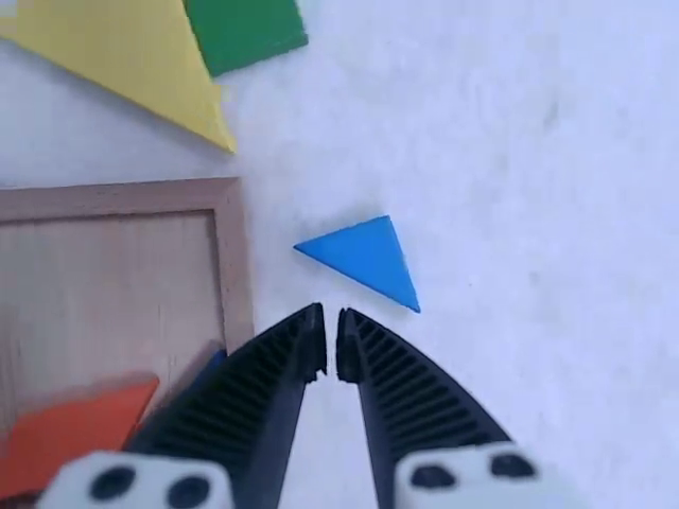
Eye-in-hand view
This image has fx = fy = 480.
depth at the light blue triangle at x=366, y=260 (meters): 0.161
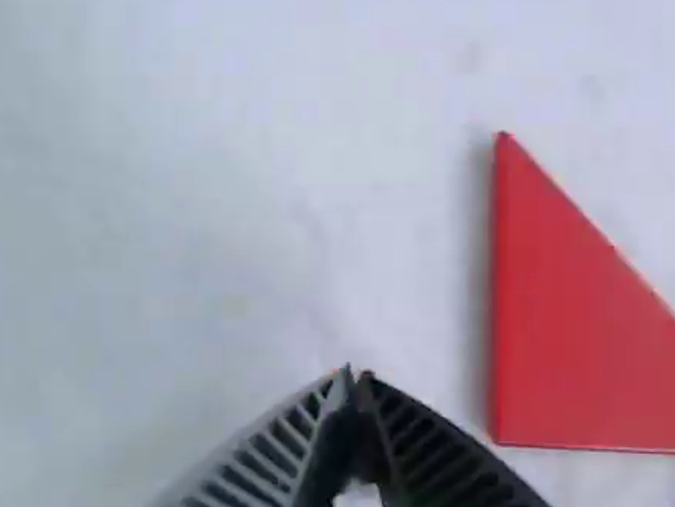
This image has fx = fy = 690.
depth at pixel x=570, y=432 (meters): 0.137
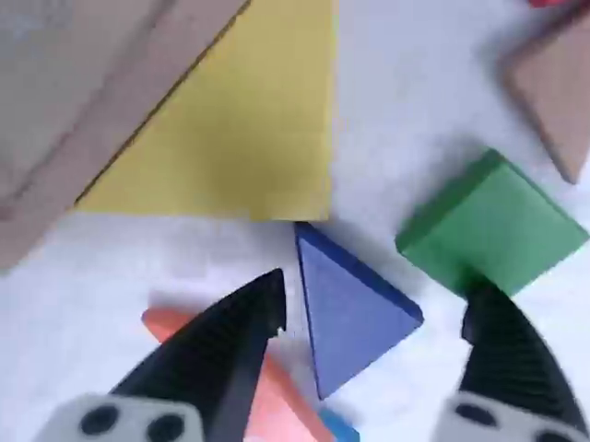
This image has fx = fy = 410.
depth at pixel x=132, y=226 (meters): 0.116
